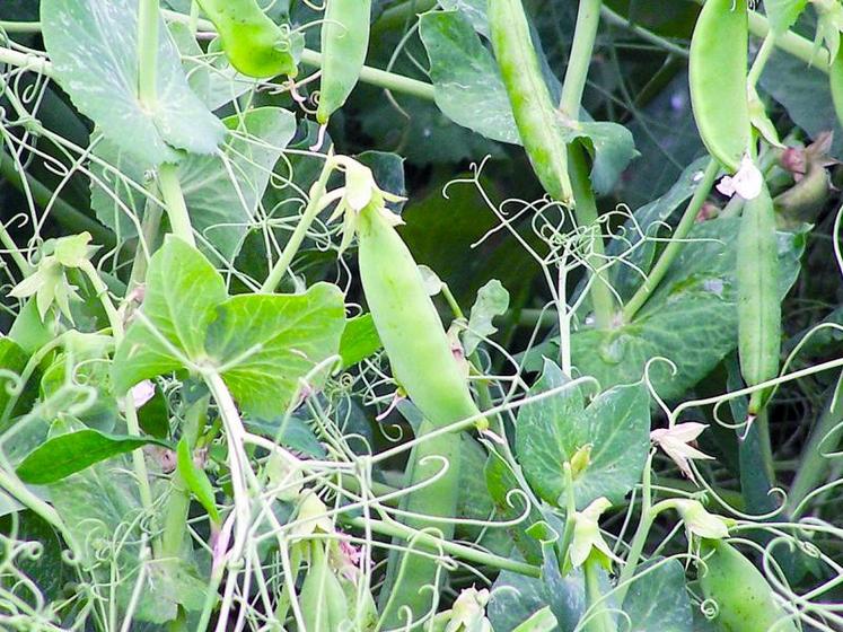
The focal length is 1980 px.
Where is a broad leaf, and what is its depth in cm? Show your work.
Pixel: (169, 315)
Endpoints: (124, 392), (200, 254)
Apparent span = √((200 − 124)² + (392 − 254)²) = 158 px
Actual span ≈ 3.7 cm
Distance = focal length × actual span ÷ apparent span = 1980 × 3.7 ÷ 158 = 46.4 cm
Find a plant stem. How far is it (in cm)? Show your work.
Pixel: (445, 546)
Endpoints: (339, 517), (539, 573)
Apparent span = √((539 − 339)² + (573 − 517)²) = 208 px
Actual span ≈ 5.2 cm
Distance = focal length × actual span ÷ apparent span = 1980 × 5.2 ÷ 208 = 49.5 cm
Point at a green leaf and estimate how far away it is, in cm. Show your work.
Pixel: (201, 182)
Endpoints: (97, 211), (289, 141)
Apparent span = √((289 − 97)² + (211 − 141)²) = 204 px
Actual span ≈ 5.9 cm
Distance = focal length × actual span ÷ apparent span = 1980 × 5.9 ÷ 204 = 57.3 cm
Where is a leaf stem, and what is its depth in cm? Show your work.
Pixel: (673, 244)
Endpoints: (628, 322), (718, 164)
Apparent span = √((718 − 628)² + (322 − 164)²) = 182 px
Actual span ≈ 5.7 cm
Distance = focal length × actual span ÷ apparent span = 1980 × 5.7 ÷ 182 = 62.0 cm
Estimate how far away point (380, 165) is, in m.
0.657
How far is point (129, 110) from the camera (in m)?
0.507
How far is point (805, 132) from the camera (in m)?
0.699
